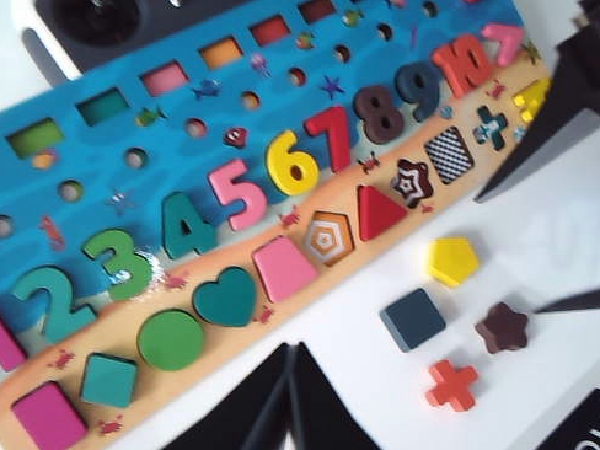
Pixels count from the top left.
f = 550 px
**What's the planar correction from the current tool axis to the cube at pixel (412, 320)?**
It's 2.2 inches to the right and 4.2 inches down in the gripper's frame.

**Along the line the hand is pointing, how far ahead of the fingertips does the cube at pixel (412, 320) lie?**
Looks like 7.7 inches.

